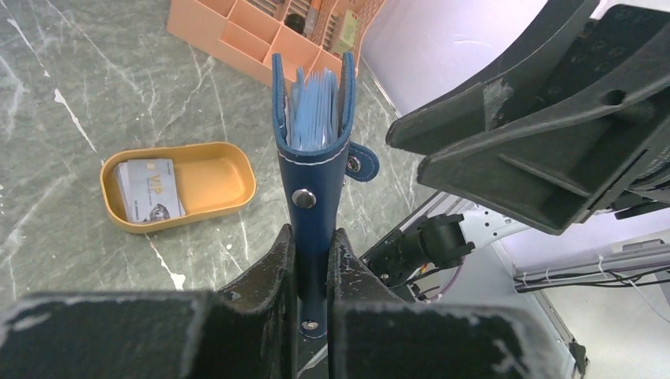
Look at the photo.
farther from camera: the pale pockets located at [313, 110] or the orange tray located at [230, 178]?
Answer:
The orange tray.
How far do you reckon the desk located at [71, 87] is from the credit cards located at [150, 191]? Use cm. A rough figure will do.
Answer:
Straight line: 19 centimetres.
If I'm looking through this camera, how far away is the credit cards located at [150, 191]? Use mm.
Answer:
The credit cards located at [150, 191] sits about 436 millimetres away.
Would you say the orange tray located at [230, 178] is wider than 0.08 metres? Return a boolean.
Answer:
true
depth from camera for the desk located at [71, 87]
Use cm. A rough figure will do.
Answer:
Roughly 46 centimetres from the viewpoint.
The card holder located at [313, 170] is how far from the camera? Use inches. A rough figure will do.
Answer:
Its depth is about 4 inches.
